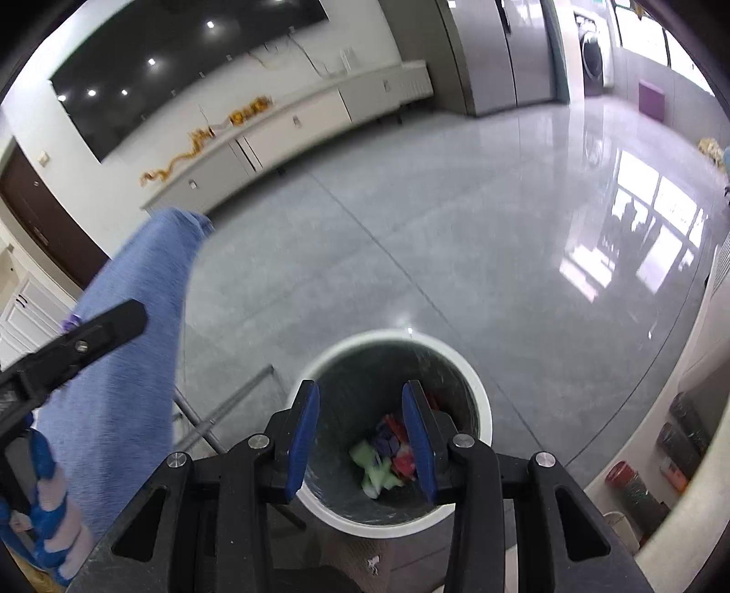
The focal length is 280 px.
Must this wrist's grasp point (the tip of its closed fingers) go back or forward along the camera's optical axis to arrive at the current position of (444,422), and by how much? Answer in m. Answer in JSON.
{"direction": "back", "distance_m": 0.039}

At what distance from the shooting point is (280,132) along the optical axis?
120.8 centimetres

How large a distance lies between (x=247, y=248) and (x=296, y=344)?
62.0cm

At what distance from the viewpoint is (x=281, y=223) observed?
1140 millimetres

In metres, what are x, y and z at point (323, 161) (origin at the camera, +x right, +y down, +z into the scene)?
(-0.204, -0.874, 1.388)

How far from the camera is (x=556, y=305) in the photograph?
56.4 centimetres

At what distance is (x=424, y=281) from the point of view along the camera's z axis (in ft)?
2.395

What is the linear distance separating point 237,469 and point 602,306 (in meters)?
0.791

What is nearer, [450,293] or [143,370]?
[143,370]

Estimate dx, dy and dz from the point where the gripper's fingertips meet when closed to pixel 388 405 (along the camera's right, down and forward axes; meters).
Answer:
(0.047, 0.114, 0.337)

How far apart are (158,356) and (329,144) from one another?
1.717m

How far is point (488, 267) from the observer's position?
68.6 cm

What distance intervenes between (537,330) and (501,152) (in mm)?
890

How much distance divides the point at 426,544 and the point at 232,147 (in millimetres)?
1714

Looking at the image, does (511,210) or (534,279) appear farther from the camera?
(511,210)

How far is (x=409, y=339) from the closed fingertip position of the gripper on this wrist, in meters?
0.227

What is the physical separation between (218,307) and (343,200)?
65.3 centimetres

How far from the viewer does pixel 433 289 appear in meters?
0.708

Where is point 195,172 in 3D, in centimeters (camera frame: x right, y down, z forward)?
(-86.6, -76.5, 113.9)

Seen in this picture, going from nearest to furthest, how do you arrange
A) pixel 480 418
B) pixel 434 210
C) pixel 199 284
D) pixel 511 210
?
pixel 480 418 < pixel 511 210 < pixel 434 210 < pixel 199 284

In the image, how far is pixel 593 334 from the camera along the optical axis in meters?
0.493

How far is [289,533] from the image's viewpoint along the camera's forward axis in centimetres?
46.4

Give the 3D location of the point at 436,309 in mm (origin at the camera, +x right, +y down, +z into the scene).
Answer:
(187, -20, 674)

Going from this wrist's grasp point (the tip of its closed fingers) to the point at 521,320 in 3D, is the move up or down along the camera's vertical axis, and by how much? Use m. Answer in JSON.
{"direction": "up", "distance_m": 0.030}

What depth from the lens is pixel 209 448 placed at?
2.167 ft

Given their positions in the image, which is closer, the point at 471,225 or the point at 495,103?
the point at 471,225

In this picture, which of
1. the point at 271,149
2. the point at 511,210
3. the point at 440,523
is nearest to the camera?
the point at 440,523
